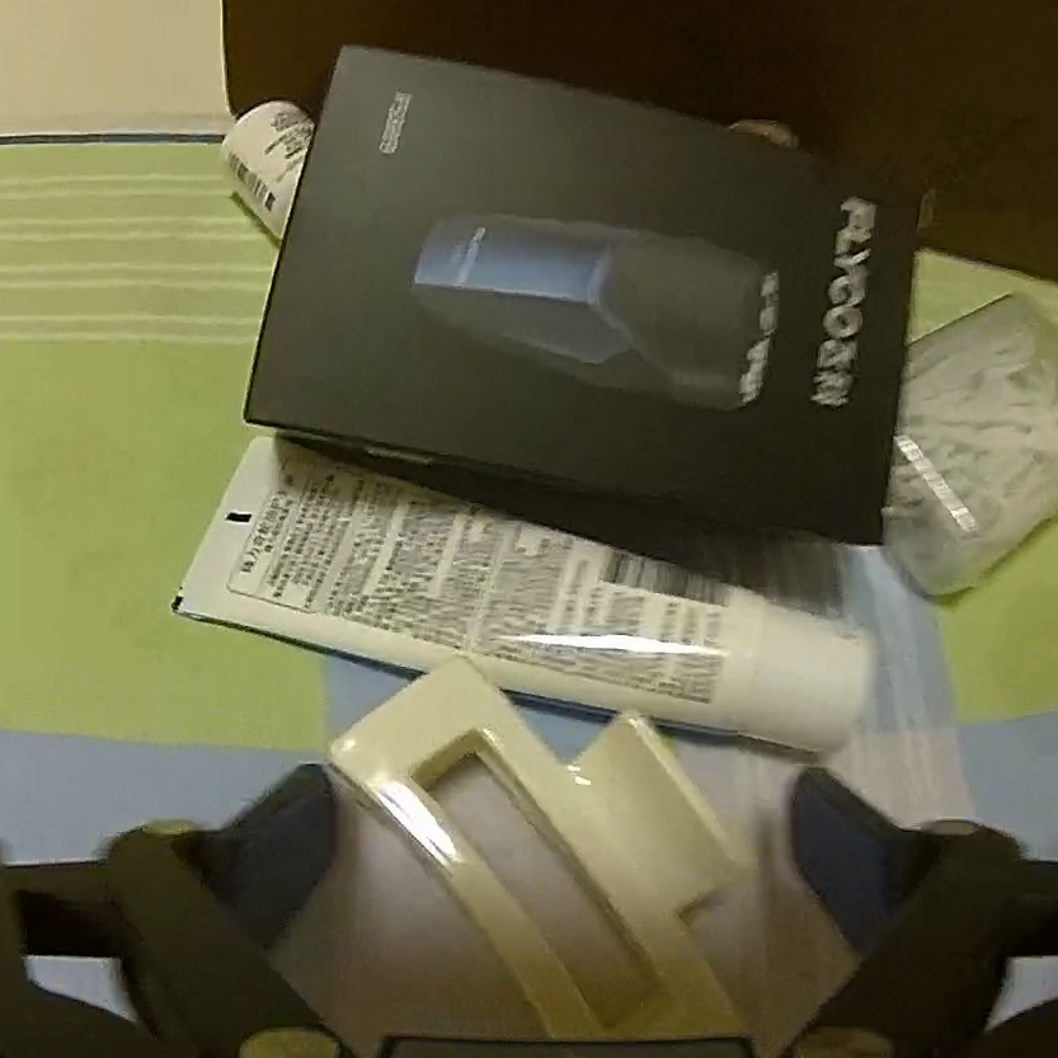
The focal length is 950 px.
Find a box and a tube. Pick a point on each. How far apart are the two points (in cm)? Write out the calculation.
Box: at (522, 287), depth ≈ 17.4 cm
Tube: at (318, 550), depth ≈ 19.3 cm
Gap across the image ≈ 6.6 cm
Depth gap = 19.3 - 17.4 = 1.9 cm
Straight-line distance = sqrt(gap across the image^2 + depth gap^2) = sqrt(6.6^2 + 1.9^2) = 6.9 cm
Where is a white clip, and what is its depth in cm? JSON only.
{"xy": [628, 819], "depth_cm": 15.8}
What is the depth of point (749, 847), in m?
0.192
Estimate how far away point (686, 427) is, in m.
0.179
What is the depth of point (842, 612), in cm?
22.2
